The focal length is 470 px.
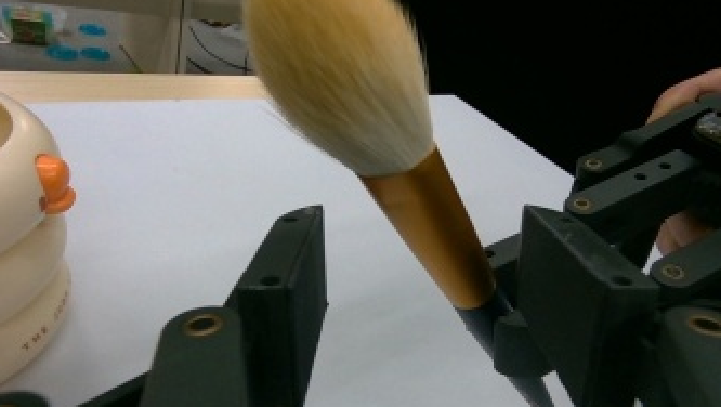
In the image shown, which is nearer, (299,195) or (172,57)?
(299,195)

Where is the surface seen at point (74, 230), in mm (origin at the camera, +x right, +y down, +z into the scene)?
(-163, 16, 277)

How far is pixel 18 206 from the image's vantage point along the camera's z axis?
162 millimetres

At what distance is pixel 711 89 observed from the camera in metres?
0.170

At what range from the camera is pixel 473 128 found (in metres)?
0.586

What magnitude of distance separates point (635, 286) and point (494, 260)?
6.2 cm

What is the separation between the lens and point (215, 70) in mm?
2085

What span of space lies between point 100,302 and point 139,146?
15.6 centimetres

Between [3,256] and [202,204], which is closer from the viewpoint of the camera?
[3,256]

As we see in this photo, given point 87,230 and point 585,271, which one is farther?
point 87,230

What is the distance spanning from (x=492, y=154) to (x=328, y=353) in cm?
35.6

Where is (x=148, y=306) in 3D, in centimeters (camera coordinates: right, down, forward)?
(-11.0, 5.4, 24.9)

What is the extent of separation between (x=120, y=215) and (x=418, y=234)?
260 millimetres

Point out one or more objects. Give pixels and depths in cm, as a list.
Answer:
- gold ferrule [436,239]: 9.2 cm

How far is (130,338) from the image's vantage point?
231 millimetres

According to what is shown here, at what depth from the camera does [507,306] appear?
4.59 inches

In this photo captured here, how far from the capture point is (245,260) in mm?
297

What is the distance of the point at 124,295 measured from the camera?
0.822ft
